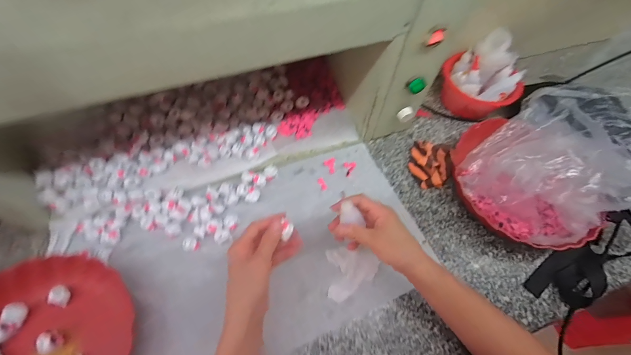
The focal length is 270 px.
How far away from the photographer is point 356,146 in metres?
0.537

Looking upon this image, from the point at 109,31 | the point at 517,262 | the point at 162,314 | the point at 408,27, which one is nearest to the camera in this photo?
the point at 109,31

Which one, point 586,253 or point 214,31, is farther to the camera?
point 586,253

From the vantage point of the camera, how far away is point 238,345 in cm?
28.9

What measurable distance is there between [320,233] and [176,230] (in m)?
0.238

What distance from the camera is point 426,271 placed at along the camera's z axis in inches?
13.41

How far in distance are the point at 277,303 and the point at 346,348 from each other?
116mm

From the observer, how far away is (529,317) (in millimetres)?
406

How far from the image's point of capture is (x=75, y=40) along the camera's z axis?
0.237 metres

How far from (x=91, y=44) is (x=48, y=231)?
368 millimetres

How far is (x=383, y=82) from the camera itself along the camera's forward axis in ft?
1.351

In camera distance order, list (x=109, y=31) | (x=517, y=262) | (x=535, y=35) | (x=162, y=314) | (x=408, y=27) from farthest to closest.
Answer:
(x=535, y=35) → (x=517, y=262) → (x=162, y=314) → (x=408, y=27) → (x=109, y=31)

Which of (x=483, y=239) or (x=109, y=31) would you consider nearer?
(x=109, y=31)

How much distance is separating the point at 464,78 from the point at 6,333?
84.5cm

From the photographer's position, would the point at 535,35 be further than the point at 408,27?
Yes

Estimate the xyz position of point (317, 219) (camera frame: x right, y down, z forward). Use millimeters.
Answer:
(3, 72, 464)

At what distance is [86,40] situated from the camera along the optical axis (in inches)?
9.39

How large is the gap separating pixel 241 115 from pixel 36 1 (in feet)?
0.974

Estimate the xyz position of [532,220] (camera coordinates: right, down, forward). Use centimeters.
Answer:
(35.3, 7.0, 43.7)

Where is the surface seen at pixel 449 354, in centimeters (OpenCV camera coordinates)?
(18.9, 25.0, 38.1)

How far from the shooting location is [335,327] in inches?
15.36

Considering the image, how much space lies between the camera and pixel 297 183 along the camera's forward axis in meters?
0.492

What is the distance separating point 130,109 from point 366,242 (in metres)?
0.445
